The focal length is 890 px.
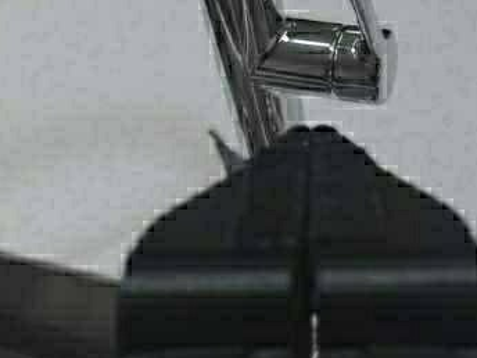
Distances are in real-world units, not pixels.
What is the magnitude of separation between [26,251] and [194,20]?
243 mm

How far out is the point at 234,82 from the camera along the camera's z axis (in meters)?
0.44

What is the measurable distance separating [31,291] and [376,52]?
373 millimetres

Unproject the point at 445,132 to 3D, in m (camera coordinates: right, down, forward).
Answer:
(0.147, -0.032, 0.623)

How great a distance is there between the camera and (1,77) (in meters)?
0.76

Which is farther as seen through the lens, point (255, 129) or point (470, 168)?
point (470, 168)

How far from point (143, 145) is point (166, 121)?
1.03 inches

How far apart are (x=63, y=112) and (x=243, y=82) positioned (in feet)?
1.03

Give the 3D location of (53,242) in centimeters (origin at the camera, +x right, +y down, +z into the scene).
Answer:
(-12.6, 4.3, 63.5)

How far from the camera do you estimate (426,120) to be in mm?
633

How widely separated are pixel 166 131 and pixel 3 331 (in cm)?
21.7

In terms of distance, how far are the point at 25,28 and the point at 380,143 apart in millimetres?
344

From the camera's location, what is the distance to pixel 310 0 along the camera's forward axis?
2.429 ft

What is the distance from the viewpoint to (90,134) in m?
0.69

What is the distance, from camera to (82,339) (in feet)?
2.31

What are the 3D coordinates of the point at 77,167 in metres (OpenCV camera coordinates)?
(-0.118, -0.009, 0.675)

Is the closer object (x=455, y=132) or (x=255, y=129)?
(x=255, y=129)

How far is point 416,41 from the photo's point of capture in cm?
68.6

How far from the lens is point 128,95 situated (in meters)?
0.71

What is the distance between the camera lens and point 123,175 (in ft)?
2.17
